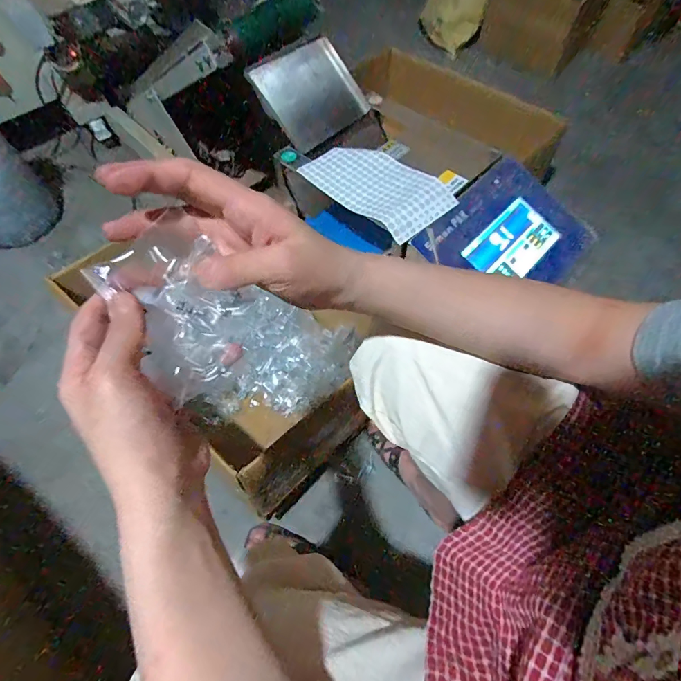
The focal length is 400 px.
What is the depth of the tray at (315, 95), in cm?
70.7
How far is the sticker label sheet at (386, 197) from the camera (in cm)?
61.5
